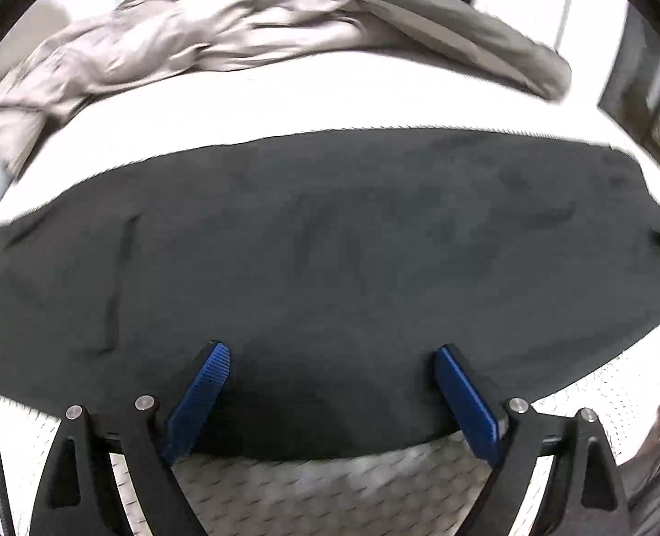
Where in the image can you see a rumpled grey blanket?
(211,32)

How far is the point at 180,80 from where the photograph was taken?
1.377 ft

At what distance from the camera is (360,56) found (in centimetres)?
46.3

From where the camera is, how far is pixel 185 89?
1.310ft

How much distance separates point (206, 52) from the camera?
0.39 meters

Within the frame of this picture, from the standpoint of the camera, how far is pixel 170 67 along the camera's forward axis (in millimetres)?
388

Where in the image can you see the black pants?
(338, 256)

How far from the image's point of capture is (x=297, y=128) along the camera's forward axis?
0.31 m

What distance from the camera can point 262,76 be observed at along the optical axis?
0.42 metres
